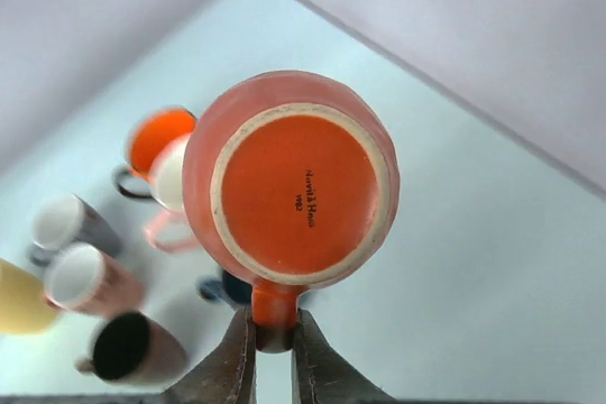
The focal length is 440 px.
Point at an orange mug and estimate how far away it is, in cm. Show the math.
Pixel: (293, 187)
Edges: (205, 248), (379, 123)
Size in the image = sqrt((379 - 205)^2 + (248 - 123)^2) = 214 px
Actual size: about 4.7 cm
Depth = focal length * actual size / size in the image = 440 * 4.7 / 214 = 9.7 cm
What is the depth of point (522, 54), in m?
0.374
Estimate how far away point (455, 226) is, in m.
0.428
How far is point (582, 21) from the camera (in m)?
0.312
